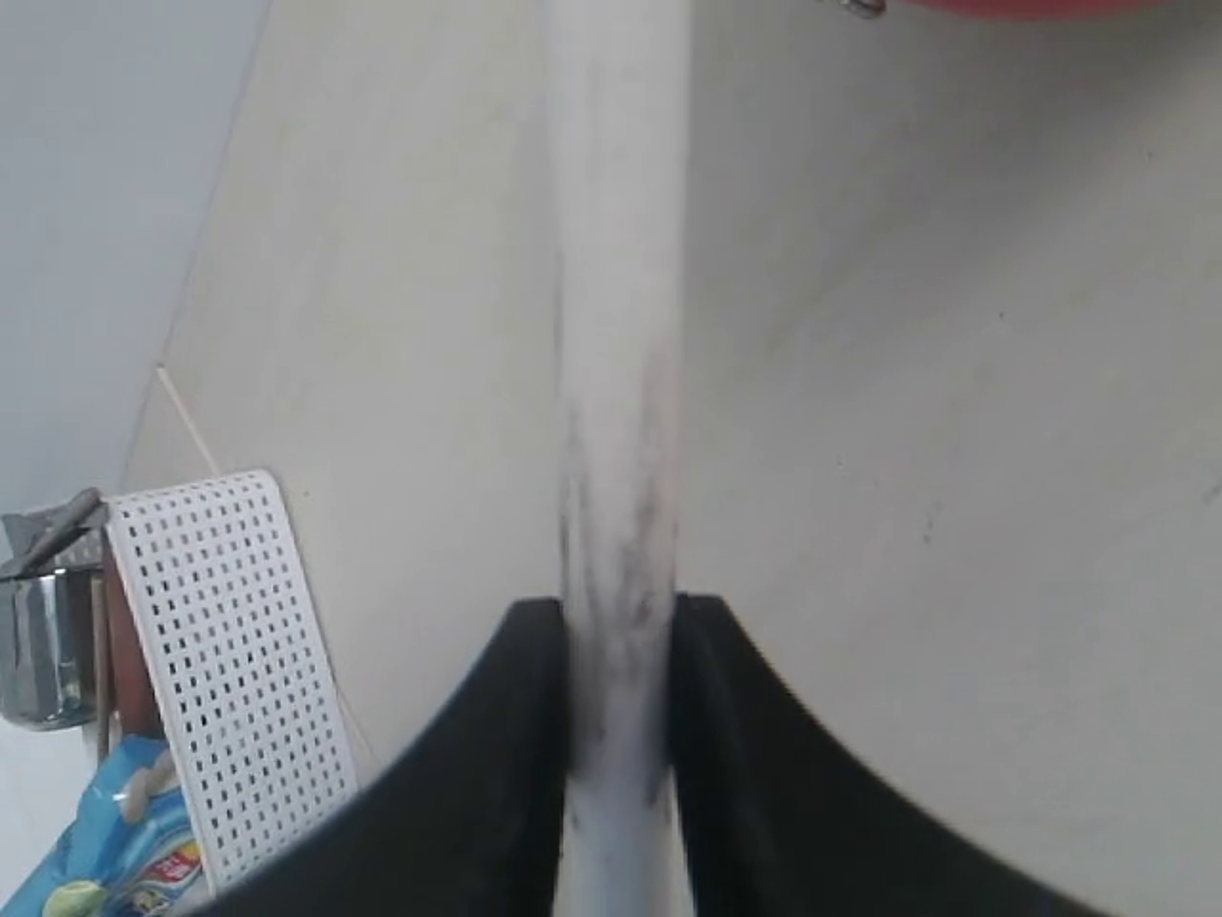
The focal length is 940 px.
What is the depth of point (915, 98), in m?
0.25
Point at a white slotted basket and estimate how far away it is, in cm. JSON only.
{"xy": [205, 553], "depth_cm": 48.3}
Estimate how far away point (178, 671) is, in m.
0.46
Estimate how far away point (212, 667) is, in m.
0.48
